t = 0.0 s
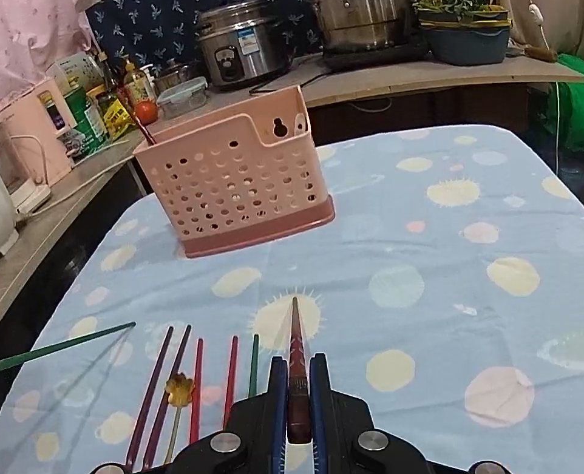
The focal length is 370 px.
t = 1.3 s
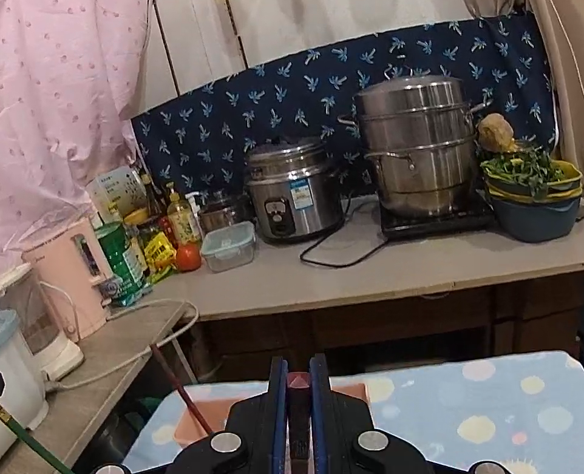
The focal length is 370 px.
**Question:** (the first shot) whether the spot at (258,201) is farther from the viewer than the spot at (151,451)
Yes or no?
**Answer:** Yes.

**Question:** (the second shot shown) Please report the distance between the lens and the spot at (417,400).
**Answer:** 44.9 centimetres.

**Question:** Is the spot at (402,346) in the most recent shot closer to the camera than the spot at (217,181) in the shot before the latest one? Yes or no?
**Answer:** No.

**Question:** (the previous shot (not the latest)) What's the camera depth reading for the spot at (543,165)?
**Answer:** 40.4 centimetres.

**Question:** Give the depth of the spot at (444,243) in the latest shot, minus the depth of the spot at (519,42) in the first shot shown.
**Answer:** -14.4 centimetres.

